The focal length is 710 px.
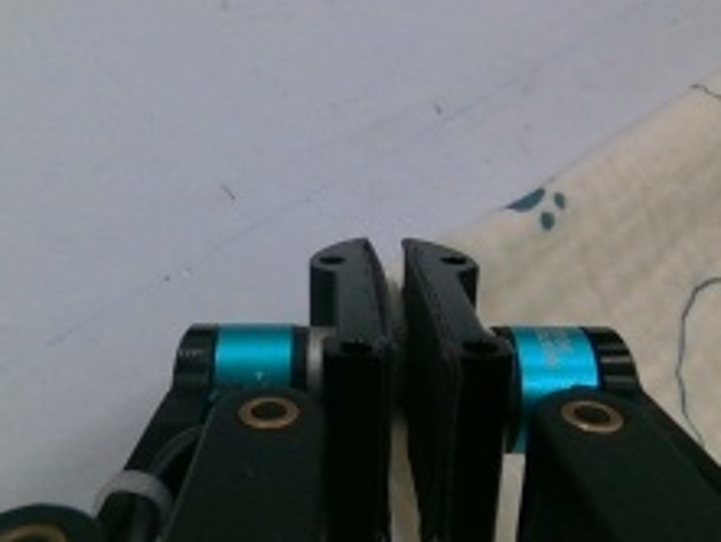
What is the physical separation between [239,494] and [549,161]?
15.6cm

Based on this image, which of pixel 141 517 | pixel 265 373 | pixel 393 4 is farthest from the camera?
pixel 393 4

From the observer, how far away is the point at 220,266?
0.159 meters

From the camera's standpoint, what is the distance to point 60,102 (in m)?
0.178

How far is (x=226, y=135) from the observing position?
0.594 feet

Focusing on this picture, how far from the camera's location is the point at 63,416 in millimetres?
134

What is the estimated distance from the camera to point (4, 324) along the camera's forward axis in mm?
142

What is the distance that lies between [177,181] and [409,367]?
97mm

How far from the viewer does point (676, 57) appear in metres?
0.231

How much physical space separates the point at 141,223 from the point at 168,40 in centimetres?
6.5

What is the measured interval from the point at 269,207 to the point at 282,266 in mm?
17

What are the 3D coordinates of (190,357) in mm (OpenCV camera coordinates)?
(-20, 10, 83)

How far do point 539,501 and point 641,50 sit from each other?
0.196 m

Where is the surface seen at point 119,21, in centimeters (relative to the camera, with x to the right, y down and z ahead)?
(-6.9, -7.2, 19.8)

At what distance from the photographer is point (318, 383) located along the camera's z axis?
0.083 m

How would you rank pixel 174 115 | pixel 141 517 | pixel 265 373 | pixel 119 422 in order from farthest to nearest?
pixel 174 115
pixel 119 422
pixel 265 373
pixel 141 517

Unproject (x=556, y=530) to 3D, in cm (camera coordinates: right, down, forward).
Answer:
(1.9, 2.5, 6.9)

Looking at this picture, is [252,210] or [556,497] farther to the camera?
[252,210]

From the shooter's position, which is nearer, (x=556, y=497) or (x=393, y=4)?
(x=556, y=497)

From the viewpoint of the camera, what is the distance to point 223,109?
186 millimetres

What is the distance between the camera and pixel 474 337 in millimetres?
81

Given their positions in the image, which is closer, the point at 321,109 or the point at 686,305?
the point at 686,305

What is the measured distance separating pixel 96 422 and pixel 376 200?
3.30 inches
